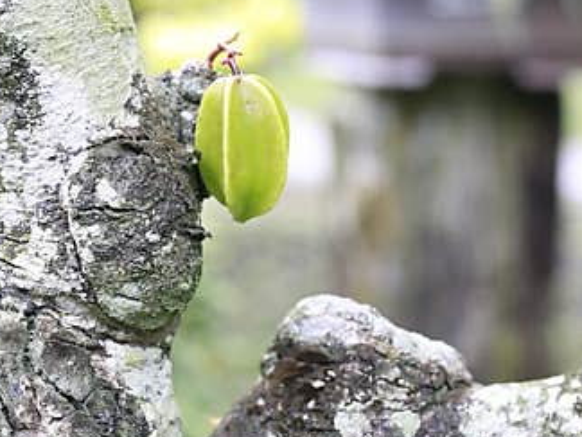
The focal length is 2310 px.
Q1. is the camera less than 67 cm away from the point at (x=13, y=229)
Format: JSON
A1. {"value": true}

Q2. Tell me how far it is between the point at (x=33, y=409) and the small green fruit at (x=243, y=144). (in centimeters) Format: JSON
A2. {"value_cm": 7.4}

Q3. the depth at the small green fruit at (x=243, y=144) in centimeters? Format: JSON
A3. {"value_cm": 49.4}

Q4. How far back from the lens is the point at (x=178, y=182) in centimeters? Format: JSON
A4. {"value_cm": 50.3}

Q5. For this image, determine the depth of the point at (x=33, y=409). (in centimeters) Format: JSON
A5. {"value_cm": 50.7}

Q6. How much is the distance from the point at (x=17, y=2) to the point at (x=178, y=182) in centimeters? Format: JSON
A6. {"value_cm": 5.3}

